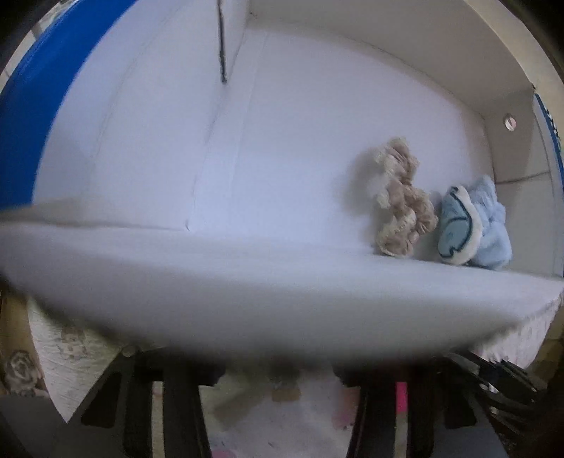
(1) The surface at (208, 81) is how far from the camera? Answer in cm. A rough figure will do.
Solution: 9 cm
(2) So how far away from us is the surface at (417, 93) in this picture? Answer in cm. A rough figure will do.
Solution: 15 cm
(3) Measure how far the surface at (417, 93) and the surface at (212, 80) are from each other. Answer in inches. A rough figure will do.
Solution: 8 in
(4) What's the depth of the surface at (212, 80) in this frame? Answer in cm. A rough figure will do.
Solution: 9 cm
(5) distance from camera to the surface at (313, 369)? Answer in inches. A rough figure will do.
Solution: 5 in
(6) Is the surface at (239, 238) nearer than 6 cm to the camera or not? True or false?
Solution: false
